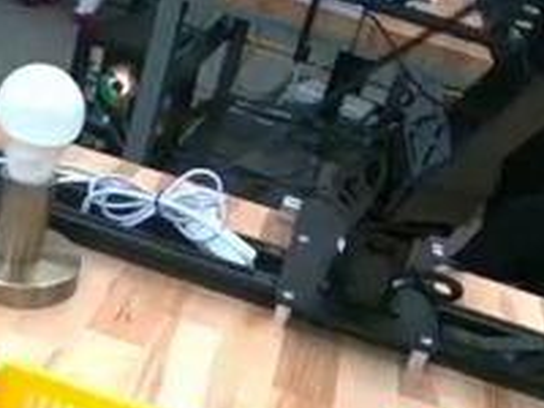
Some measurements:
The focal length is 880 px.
From the lens, the point at (284, 281) is about 68 centimetres away.
Checking the point at (376, 189) against the point at (148, 66), the one with less depth is the point at (376, 189).
The vector from the point at (297, 180) to the point at (148, 66) has a length of 88 centimetres.
Depth comparison of the point at (297, 180) and the point at (66, 213): the farther is the point at (297, 180).
The point at (137, 286) has a depth from the camera of 65 centimetres.
From the viewpoint of this photo, the point at (183, 316) is 64 centimetres away.
The distance from the point at (137, 286) to the point at (376, 189) is 19 centimetres.
